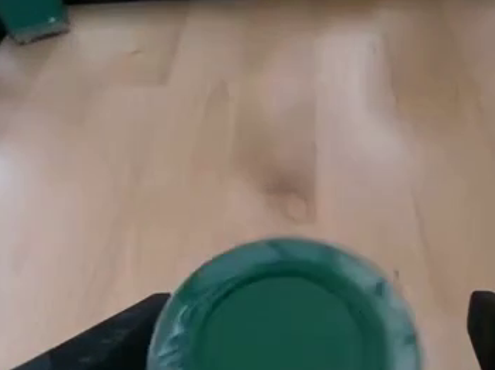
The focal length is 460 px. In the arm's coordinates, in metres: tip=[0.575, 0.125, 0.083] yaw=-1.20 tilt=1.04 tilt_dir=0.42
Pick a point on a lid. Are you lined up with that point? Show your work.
Lid: at (280, 363)
Where the gripper would land, going straight down: (322, 311)
Offset right in the image ~ -0.007 m
Offset up in the image ~ -0.024 m
Image right, in the arm's axes = (cos(yaw), sin(yaw)) = (cos(-1.20), sin(-1.20)) = (0.362, -0.932)
Image up, in the arm's axes = (-sin(yaw), cos(yaw)) = (0.932, 0.362)
Move = offset right * image right + offset up * image up = -0.007 * (0.362, -0.932) + (-0.024) * (0.932, 0.362) = (-0.025, -0.002) m
Target = tip + move = (0.575, 0.125) + (-0.025, -0.002) = (0.550, 0.123) m
Length of the move = sqrt((-0.025)**2 + (-0.002)**2) = 0.025 m
Lined up (within 0.02 m)? 0.025 >= 0.02, so no
